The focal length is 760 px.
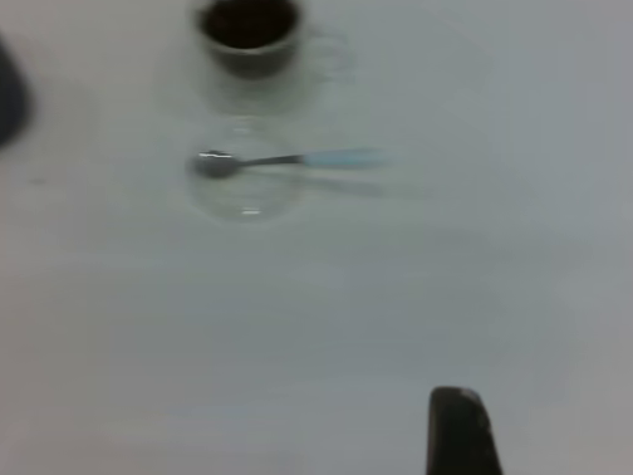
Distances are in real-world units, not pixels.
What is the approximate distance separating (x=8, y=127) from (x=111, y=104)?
0.075m

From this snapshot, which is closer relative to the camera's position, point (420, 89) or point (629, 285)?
point (629, 285)

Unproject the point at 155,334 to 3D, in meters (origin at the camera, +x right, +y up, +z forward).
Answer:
(-0.104, -0.063, 0.496)

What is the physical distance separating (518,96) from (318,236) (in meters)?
0.202

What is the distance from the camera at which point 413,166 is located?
22.22 inches

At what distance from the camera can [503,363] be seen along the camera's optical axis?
48.7 cm

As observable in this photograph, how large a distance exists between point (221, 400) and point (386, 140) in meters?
0.230

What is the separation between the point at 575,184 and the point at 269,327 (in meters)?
0.247

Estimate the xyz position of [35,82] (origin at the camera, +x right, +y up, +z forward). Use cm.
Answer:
(-21.8, 12.1, 59.8)

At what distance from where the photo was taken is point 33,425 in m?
0.467

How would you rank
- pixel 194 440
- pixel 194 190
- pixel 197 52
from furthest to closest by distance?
pixel 197 52
pixel 194 190
pixel 194 440

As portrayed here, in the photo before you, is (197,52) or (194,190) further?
(197,52)

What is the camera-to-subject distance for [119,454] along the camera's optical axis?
459 mm

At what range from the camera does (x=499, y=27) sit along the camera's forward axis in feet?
2.090

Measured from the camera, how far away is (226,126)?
1.903 feet

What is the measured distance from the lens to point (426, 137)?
22.75 inches

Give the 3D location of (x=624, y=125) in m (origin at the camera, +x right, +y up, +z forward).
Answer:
(0.235, 0.086, 0.586)

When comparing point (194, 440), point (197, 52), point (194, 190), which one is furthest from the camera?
point (197, 52)

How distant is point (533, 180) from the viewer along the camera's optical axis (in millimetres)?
559

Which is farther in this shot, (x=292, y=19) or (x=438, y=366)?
(x=292, y=19)

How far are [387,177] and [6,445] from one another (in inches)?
12.04

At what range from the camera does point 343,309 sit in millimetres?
506

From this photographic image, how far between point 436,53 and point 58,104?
0.300 m
